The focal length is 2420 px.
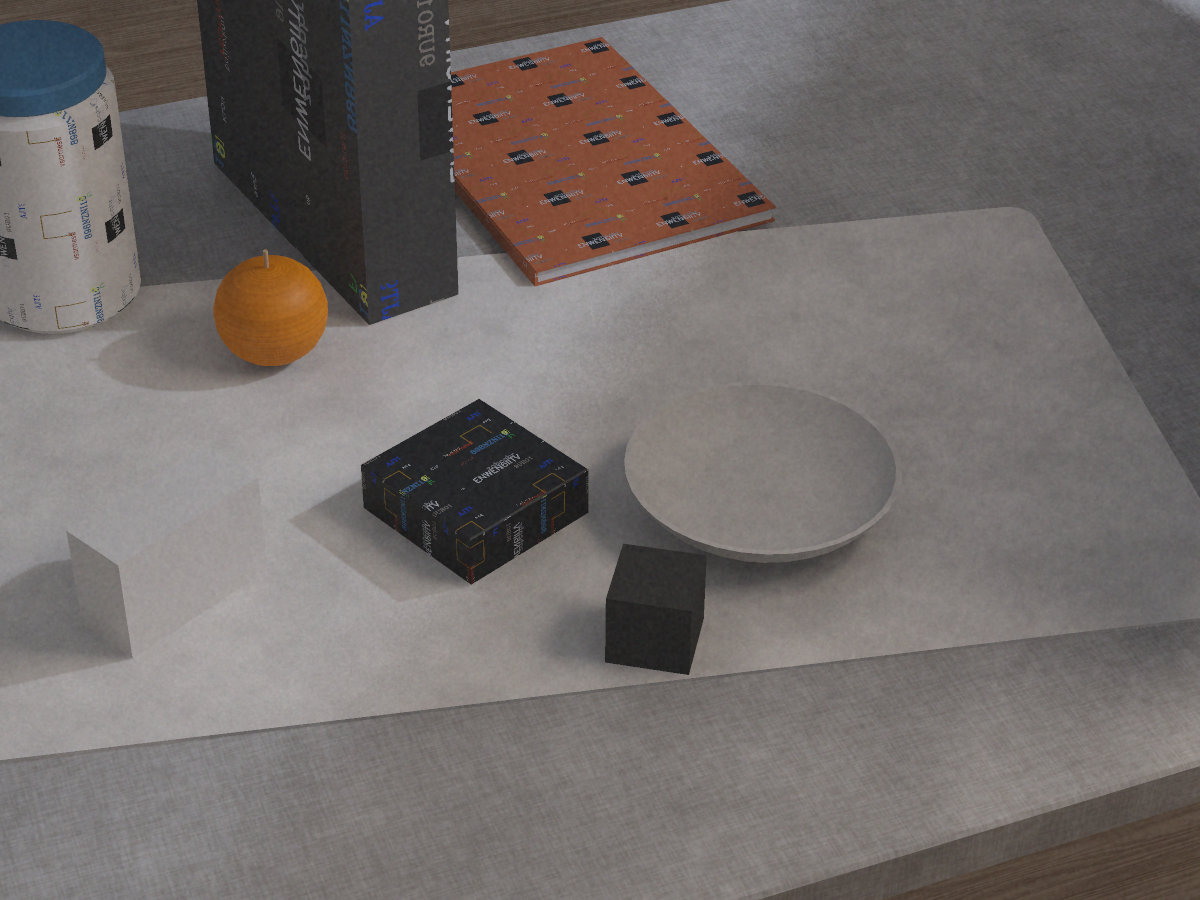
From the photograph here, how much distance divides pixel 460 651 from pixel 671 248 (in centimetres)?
35.1

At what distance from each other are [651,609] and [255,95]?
434mm

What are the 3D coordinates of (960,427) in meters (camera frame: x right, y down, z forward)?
(0.186, -0.012, 1.246)

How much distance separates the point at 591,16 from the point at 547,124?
170.3 centimetres

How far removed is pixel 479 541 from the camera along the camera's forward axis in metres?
1.134

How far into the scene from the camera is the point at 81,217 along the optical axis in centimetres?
126.1

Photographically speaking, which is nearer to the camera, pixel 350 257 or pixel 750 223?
pixel 350 257

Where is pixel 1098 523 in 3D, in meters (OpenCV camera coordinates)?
(0.244, 0.036, 1.186)

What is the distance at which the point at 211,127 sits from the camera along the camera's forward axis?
142.4cm

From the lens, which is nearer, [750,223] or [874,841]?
[874,841]

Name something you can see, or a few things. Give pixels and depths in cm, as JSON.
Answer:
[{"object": "cube", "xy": [655, 609], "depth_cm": 107.9}, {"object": "book", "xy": [588, 163], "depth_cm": 142.8}]

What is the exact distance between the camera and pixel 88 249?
4.181ft

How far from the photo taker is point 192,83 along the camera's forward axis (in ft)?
9.785

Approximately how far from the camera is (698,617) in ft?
3.628

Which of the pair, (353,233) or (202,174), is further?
(202,174)

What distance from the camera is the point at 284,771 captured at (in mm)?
1052

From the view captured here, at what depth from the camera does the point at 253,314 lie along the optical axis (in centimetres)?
124.6

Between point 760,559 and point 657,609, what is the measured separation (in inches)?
2.88
